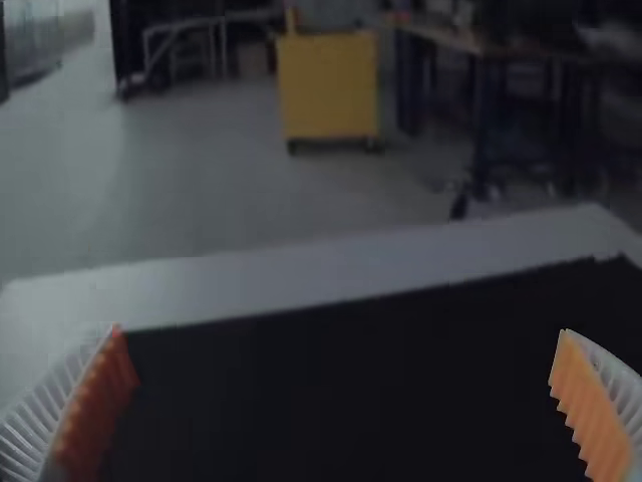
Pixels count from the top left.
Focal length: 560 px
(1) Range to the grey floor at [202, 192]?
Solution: 3.44 m
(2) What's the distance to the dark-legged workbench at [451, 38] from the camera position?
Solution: 3.09 m
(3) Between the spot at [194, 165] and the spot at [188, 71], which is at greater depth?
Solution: the spot at [188, 71]
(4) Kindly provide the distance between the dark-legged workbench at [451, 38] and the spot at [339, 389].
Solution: 2.87 m
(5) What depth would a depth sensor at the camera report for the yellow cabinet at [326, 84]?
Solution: 3.70 m
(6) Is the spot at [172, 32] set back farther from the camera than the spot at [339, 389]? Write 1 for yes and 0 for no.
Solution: 1
